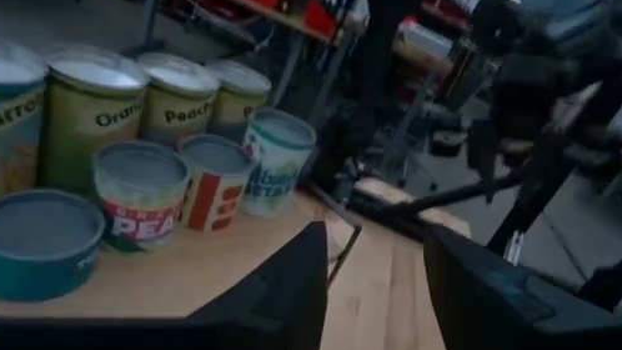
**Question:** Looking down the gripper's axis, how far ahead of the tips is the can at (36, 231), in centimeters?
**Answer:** 10.8 cm

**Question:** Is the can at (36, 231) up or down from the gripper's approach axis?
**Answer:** Down

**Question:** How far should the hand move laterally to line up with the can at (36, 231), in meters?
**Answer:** Left: 0.188 m

